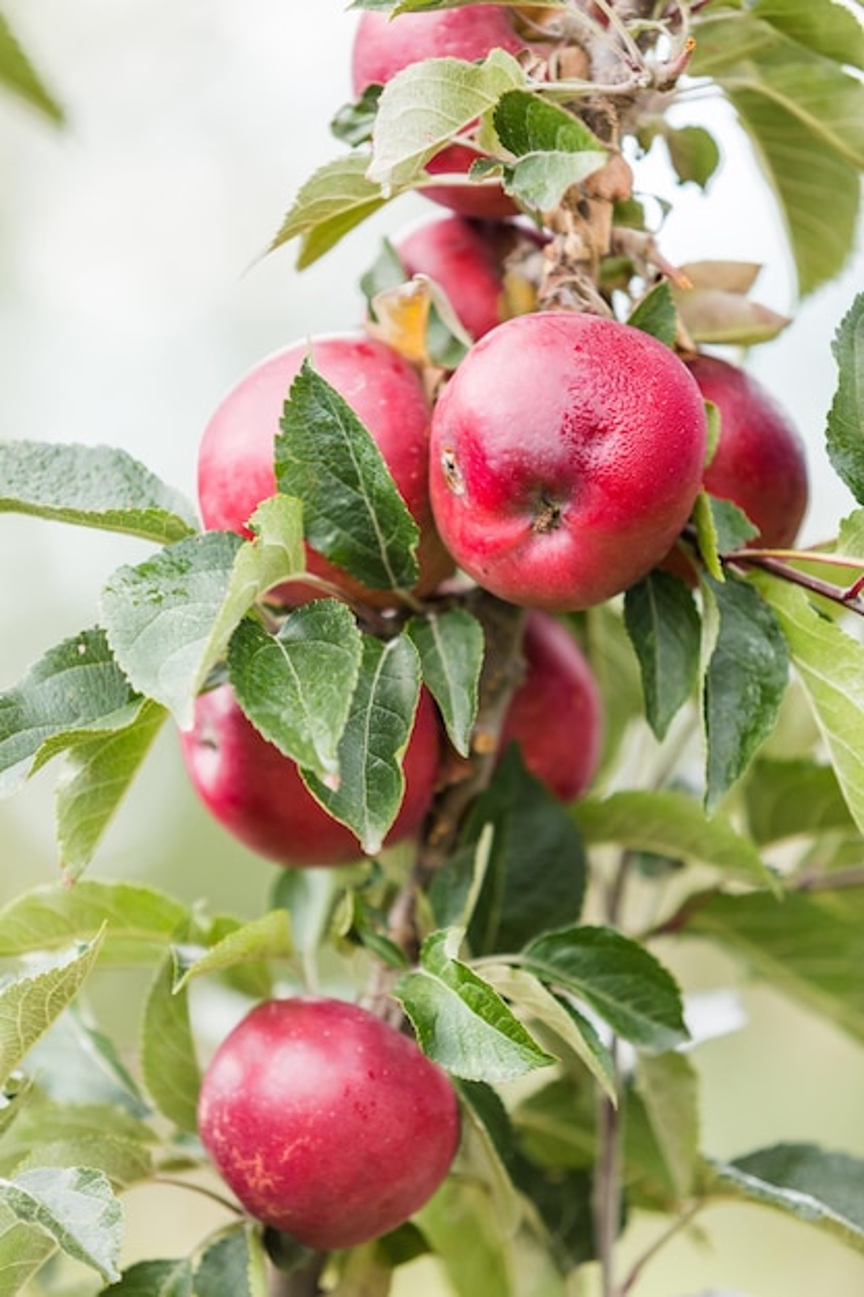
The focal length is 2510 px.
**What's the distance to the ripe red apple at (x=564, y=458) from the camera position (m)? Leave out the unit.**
0.611

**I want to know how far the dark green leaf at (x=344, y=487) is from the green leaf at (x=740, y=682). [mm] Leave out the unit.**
113

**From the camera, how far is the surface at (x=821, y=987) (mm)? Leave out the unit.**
814

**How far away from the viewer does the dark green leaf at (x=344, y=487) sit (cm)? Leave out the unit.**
63.4

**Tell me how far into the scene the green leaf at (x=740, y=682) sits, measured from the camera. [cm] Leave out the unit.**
64.2

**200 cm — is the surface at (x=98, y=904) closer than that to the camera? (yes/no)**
Yes

